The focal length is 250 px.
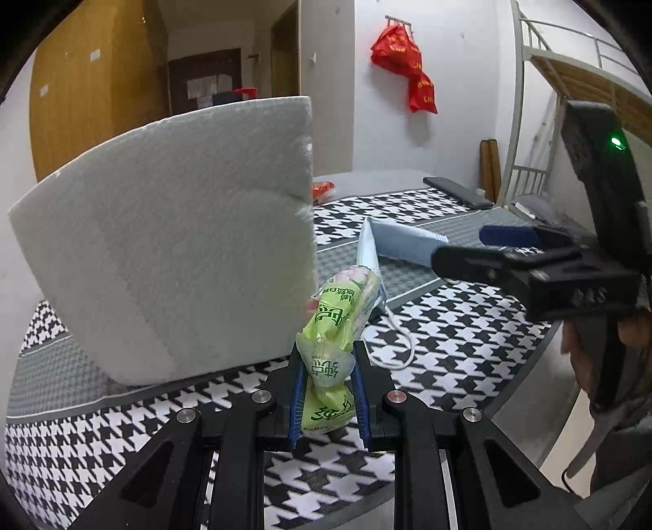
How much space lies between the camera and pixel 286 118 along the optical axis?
3.25 inches

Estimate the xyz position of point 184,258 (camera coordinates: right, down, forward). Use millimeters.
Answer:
(-66, -12, 102)

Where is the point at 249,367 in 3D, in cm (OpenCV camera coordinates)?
(-5.7, 6.0, 16.8)

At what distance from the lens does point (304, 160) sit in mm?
99

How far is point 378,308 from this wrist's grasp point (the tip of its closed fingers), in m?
0.094

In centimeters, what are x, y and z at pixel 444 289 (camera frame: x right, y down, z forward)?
(11.6, 0.5, 23.2)

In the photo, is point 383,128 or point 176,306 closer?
point 176,306

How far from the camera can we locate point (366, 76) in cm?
101.3

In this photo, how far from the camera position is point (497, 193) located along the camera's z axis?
1.830m

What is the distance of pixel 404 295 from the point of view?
0.740 ft

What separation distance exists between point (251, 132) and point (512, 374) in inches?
9.07

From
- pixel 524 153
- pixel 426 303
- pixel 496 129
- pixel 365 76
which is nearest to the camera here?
pixel 426 303

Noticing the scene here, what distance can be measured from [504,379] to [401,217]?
0.274 m

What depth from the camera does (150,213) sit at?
8.3 centimetres

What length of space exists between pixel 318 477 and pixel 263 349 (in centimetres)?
8.9

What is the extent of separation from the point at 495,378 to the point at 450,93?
1.953 meters

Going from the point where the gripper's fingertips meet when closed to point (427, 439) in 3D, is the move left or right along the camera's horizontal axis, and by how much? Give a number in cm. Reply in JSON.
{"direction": "right", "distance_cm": 2.8}

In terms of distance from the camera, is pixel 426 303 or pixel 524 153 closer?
pixel 426 303

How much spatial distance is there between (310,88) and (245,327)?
194.3 cm

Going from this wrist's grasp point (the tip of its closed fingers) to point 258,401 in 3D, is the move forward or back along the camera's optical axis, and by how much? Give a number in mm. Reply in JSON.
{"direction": "back", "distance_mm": 56}

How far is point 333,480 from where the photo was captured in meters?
0.108

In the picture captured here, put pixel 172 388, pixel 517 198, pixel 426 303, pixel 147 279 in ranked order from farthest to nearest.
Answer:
pixel 517 198, pixel 426 303, pixel 172 388, pixel 147 279

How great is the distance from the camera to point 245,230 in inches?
4.17

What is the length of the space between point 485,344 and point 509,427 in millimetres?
76

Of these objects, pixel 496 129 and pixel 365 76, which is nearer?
pixel 365 76

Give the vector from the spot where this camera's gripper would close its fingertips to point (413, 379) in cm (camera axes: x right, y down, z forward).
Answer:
(6.0, 3.2, 2.8)

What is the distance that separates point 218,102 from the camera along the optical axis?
8.469 feet
